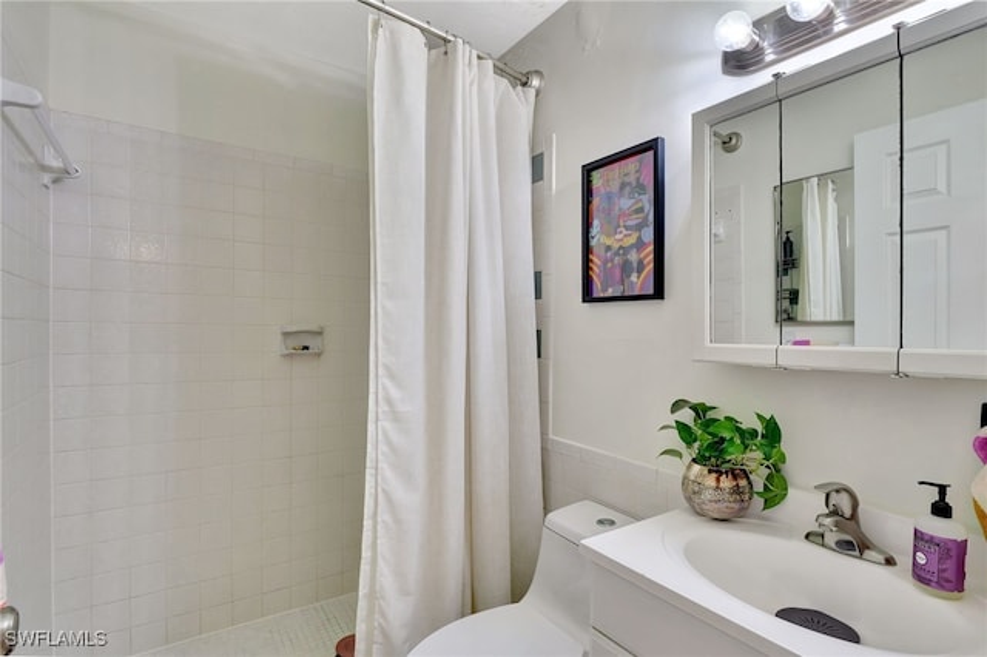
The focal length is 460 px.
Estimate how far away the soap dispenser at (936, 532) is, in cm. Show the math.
Edge pixels: (944, 483), (937, 596)
Real size: about 18.7 cm
Size in pixels = sqrt((944 - 937)^2 + (596 - 483)^2) = 113 px
Distance = focal length * real size / size in pixels = 460 * 18.7 / 113 = 76.1 cm
